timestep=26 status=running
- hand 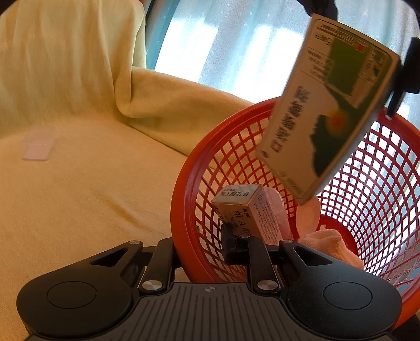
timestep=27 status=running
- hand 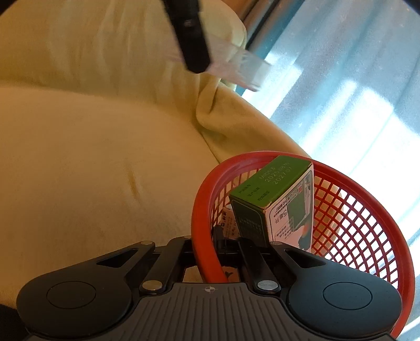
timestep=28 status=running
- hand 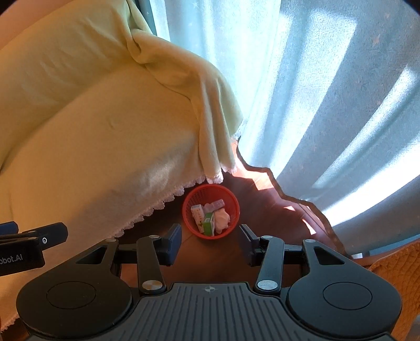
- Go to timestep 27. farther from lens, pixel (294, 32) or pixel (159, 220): Pixel (294, 32)
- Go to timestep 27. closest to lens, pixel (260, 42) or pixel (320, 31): Pixel (320, 31)
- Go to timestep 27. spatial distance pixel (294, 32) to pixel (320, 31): 9.5 cm
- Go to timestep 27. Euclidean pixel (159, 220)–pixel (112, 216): 7.3 cm
